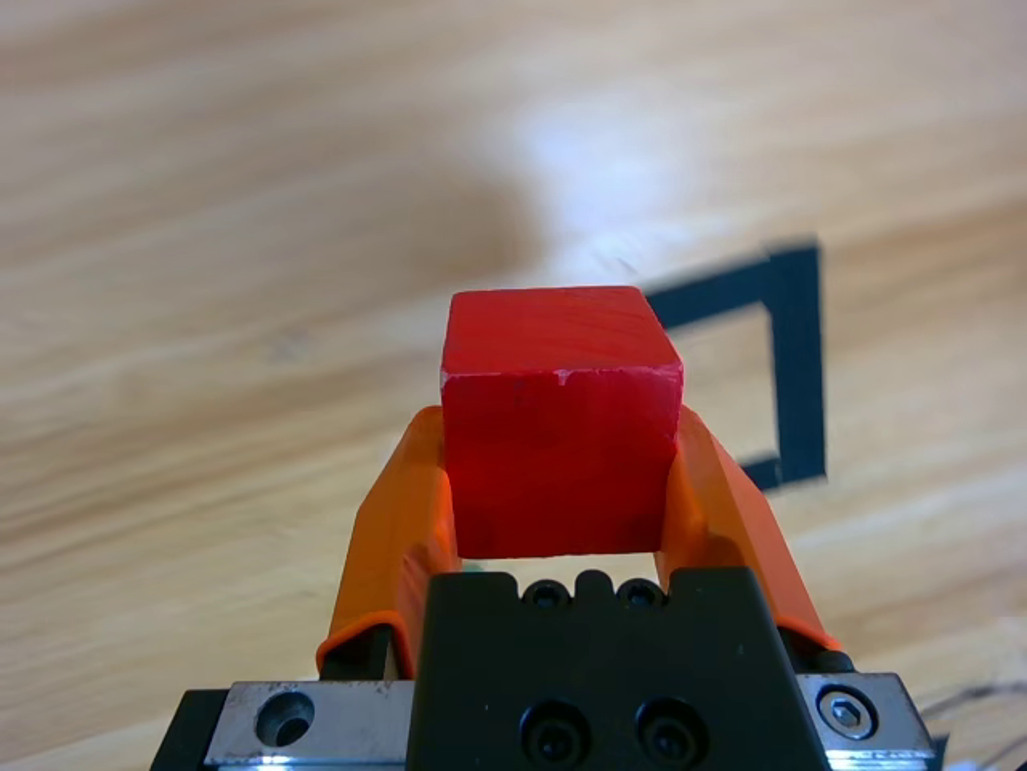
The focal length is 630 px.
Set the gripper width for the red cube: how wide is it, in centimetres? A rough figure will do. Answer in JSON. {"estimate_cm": 4}
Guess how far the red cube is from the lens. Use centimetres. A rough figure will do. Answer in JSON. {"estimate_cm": 11}
